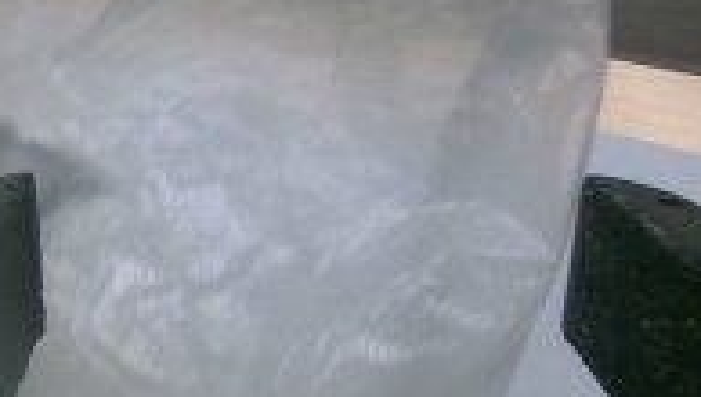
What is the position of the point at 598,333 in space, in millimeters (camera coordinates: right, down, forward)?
(28, 16, 96)

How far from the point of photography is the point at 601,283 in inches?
3.73

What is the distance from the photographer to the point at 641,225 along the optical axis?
0.290ft

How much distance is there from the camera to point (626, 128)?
1.418ft

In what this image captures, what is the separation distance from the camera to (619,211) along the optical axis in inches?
3.60

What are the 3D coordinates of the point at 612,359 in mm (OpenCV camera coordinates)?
(29, 18, 95)

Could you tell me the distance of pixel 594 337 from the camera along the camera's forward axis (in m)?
0.097

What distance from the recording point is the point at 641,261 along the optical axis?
8.8 centimetres

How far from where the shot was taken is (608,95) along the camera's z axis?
452 mm

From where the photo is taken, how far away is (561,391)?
0.282 metres

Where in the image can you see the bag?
[337, 189]
